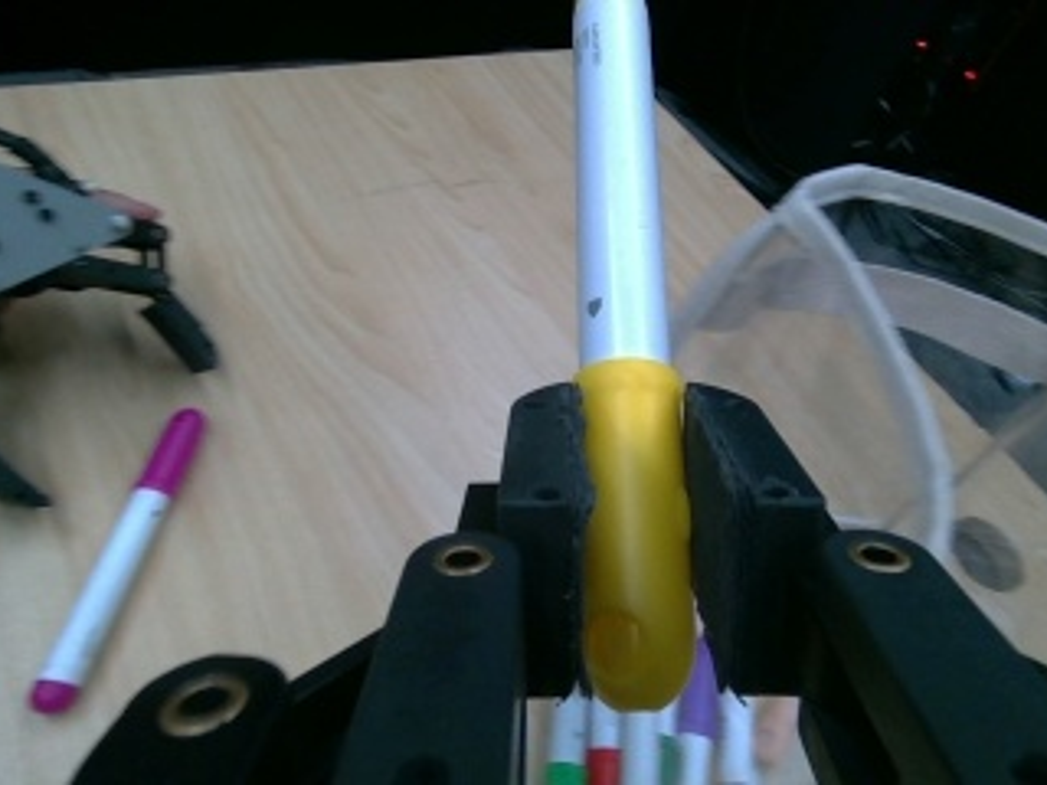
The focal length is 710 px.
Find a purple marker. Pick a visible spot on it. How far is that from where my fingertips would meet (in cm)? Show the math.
Where the fingertips would meet: at (627, 434), depth ≈ 11.2 cm
Purple marker: at (53, 695), depth ≈ 25.4 cm
Forward = object depth − fingertip depth = 25.4 − 11.2 = 14.2 cm
Right of the fingertips ≈ -19.5 cm
Down from the fingertips ≈ 10.2 cm
Total distance = √(forward² + right² + down²) = √(14.2² + (-19.5)² + 10.2²) = 26.2 cm
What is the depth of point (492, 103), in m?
0.581
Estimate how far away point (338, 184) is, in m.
0.475
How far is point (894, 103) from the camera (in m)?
1.744
